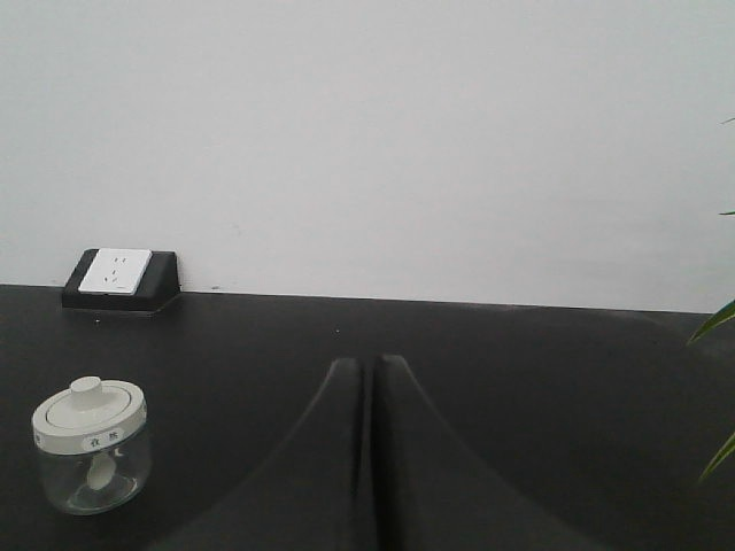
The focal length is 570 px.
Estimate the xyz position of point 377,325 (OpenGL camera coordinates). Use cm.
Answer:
(1.7, -9.6, -79.1)

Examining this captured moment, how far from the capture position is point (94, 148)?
0.867m

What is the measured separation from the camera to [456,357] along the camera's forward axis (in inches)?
27.63

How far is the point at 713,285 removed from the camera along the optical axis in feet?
2.779

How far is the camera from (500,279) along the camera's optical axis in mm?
867

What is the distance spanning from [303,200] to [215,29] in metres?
0.264

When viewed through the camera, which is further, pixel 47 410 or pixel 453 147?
pixel 453 147

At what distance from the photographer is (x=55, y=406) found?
0.446 meters

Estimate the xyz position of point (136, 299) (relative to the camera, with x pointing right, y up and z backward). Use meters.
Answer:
(-0.334, -0.061, -0.835)

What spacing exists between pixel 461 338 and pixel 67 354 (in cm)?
49.8

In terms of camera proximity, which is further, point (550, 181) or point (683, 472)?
point (550, 181)

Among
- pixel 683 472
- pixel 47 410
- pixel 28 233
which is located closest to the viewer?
pixel 47 410

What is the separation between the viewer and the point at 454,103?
31.11 inches

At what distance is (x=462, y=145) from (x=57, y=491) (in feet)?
2.050

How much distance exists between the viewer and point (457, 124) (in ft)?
2.619

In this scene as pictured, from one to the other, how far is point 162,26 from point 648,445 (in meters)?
0.784

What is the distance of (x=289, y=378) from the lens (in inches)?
25.60

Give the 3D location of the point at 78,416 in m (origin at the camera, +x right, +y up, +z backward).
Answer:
(-0.216, -0.121, -0.434)

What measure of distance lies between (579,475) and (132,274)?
668 mm

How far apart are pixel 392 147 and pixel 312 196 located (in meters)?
0.140

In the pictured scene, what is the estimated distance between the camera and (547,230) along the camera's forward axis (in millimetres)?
837

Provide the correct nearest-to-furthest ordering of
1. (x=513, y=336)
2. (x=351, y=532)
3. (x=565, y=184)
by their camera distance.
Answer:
1. (x=351, y=532)
2. (x=513, y=336)
3. (x=565, y=184)

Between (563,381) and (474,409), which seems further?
(563,381)
